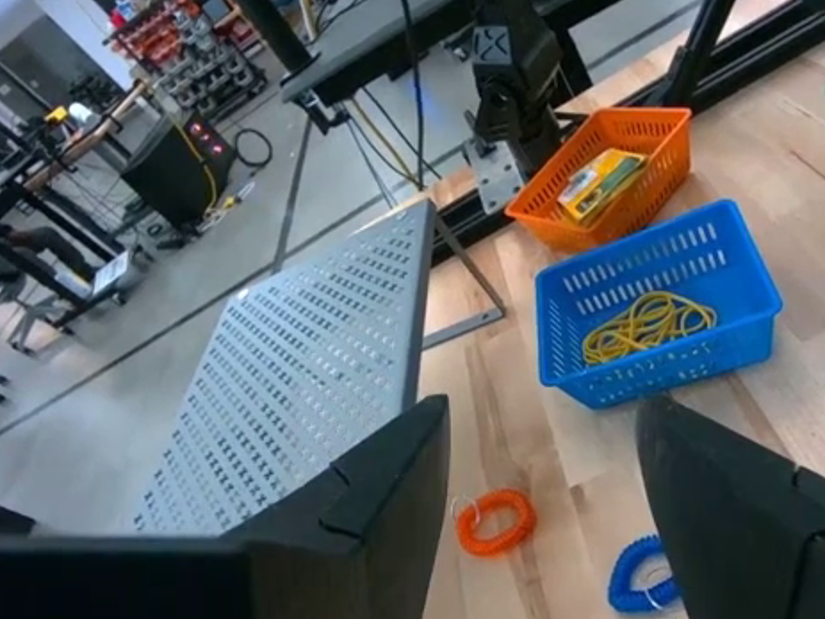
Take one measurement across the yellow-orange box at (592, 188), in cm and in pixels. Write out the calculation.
Actual span ~ 7.7 cm
Endpoints: (566, 213), (633, 152)
Apparent span = sqrt((633 - 566)**2 + (213 - 152)**2) = 91 px
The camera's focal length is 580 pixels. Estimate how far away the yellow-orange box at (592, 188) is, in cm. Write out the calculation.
Distance from the camera = focal length * actual span / apparent span = 580 * 7.7 / 91 = 49.1 cm
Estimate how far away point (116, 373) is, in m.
3.179
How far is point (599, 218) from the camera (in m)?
0.477
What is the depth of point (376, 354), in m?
0.351
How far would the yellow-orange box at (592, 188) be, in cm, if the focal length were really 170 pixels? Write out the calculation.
Distance from the camera = focal length * actual span / apparent span = 170 * 7.7 / 91 = 14.4 cm
